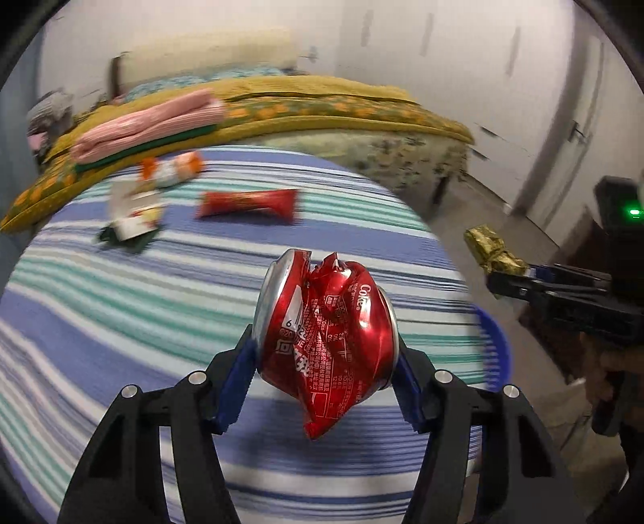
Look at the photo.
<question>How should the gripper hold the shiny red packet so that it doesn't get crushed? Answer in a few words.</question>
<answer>Gently, with a light squeeze</answer>
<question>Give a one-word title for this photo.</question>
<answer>Gripping</answer>
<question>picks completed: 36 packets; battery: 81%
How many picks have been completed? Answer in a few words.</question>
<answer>36 packets</answer>
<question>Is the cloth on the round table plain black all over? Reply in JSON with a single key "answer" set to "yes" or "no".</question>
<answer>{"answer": "no"}</answer>
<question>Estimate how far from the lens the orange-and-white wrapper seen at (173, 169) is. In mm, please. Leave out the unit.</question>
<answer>301</answer>
